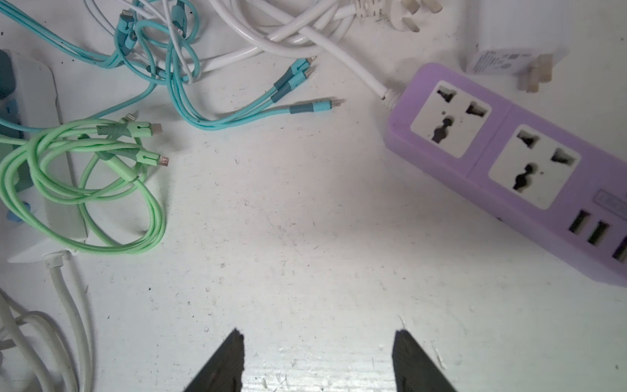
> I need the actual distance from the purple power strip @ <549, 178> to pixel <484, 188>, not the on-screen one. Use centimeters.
3.2 cm
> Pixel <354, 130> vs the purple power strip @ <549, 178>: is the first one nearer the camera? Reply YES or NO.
NO
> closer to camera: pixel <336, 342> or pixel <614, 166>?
Pixel <614, 166>
